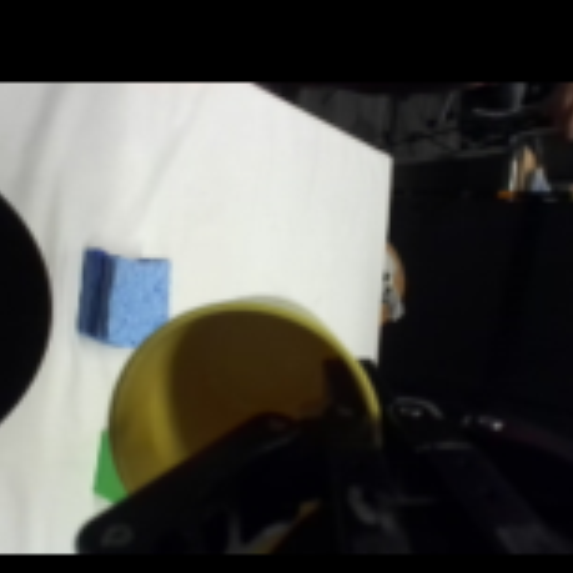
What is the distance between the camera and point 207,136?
0.459m

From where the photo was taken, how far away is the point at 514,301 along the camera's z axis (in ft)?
4.706

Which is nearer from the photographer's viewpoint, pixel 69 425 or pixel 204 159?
pixel 69 425

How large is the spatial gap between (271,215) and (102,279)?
24.5 centimetres

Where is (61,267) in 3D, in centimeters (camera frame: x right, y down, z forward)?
(-17.2, -1.4, 34.4)

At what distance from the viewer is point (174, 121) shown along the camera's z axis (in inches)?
16.71

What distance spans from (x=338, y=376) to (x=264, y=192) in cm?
42.1

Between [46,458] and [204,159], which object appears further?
[204,159]

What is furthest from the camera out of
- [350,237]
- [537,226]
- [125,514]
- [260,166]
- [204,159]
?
[537,226]

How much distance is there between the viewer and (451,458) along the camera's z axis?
91mm

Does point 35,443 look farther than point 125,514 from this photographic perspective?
Yes

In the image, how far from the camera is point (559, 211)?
142.2 cm

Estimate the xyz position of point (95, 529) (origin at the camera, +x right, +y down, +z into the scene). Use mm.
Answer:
(-35, 44, 78)

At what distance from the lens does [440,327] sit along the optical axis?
5.147ft

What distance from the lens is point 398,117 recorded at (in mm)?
2507

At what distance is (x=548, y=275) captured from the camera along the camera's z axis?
1390mm

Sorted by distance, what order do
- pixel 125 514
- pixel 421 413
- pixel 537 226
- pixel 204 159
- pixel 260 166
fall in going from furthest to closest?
pixel 537 226, pixel 260 166, pixel 204 159, pixel 421 413, pixel 125 514

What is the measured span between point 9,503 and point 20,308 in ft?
0.515

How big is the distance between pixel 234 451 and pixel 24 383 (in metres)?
0.217

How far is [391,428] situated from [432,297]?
5.199ft

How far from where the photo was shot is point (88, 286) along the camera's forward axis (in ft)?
1.156

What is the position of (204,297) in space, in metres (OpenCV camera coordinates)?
(-0.084, 0.012, 0.460)

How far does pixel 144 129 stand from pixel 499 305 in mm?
1346
